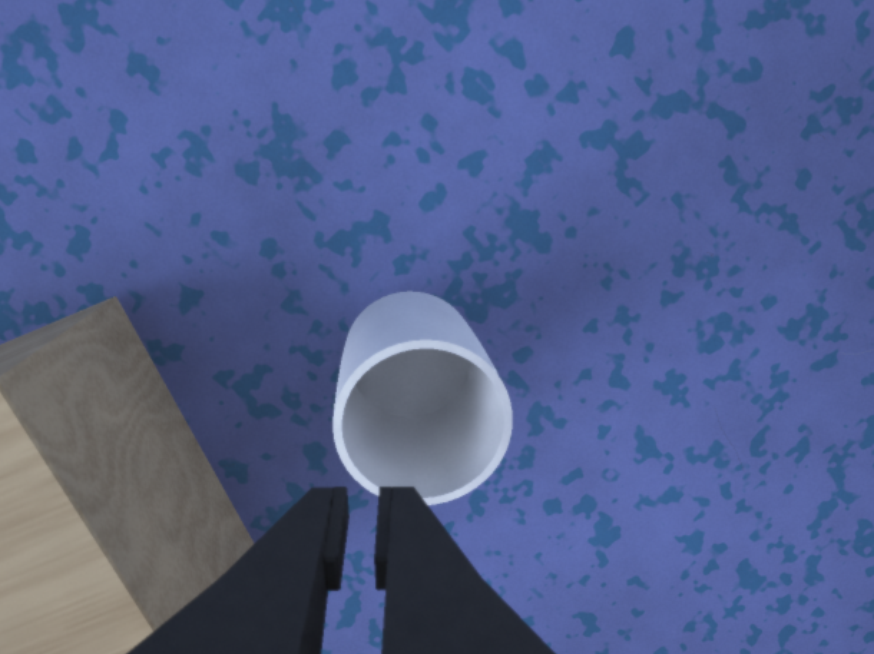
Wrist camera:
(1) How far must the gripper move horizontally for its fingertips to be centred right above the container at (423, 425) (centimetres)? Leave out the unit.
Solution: 1.2
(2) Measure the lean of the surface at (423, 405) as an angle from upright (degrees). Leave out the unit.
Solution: 89
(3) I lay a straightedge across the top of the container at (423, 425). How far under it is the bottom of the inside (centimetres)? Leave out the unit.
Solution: 4.2
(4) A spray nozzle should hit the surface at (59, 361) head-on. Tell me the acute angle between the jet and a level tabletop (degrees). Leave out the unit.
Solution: 0
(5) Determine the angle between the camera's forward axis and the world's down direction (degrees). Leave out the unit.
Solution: 17
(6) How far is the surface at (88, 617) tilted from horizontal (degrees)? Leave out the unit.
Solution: 0
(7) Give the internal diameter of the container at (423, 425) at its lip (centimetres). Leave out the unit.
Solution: 3.4
